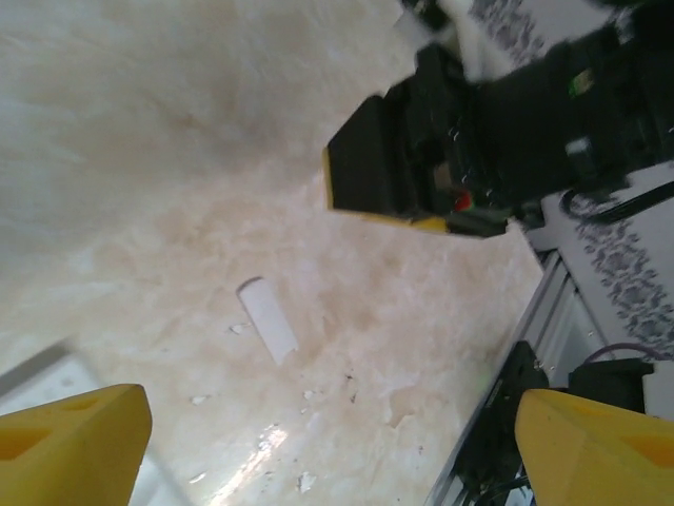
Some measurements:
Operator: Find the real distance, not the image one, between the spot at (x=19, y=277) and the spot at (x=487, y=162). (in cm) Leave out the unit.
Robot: 23.6
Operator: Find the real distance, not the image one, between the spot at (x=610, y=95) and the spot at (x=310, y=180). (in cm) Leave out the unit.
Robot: 24.6
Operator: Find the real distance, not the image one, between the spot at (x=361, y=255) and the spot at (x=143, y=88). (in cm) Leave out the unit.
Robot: 21.5
